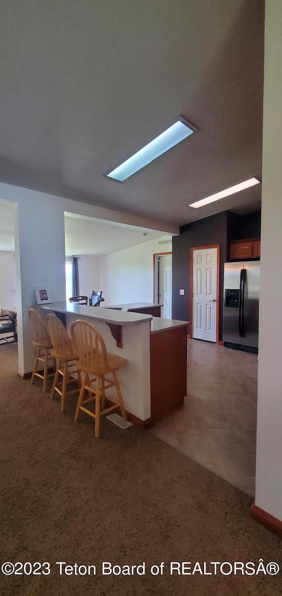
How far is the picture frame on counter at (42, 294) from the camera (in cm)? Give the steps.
Edges: (43, 286), (43, 304)
True size ~ 23.9 cm
Size in pixels = 304 - 286 = 18 px
Focal length ~ 230 px
Depth = focal length * true size / size in pixels = 230 * 23.9 / 18 = 305.4 cm
